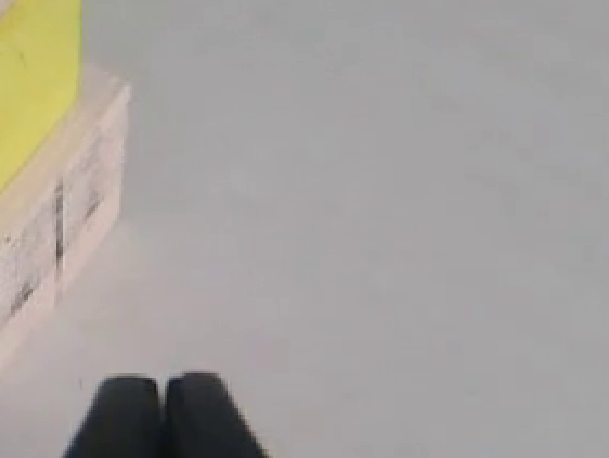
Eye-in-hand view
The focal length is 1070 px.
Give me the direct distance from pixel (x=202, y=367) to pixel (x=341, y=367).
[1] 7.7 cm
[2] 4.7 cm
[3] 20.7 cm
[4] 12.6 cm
[2] 4.7 cm
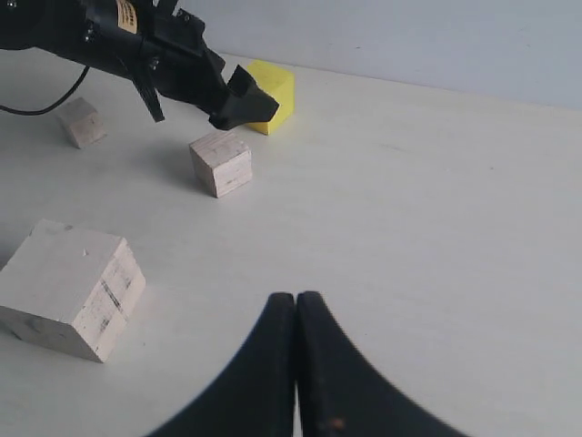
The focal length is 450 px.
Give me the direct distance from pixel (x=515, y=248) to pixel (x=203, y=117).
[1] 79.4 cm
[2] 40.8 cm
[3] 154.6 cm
[2] 40.8 cm
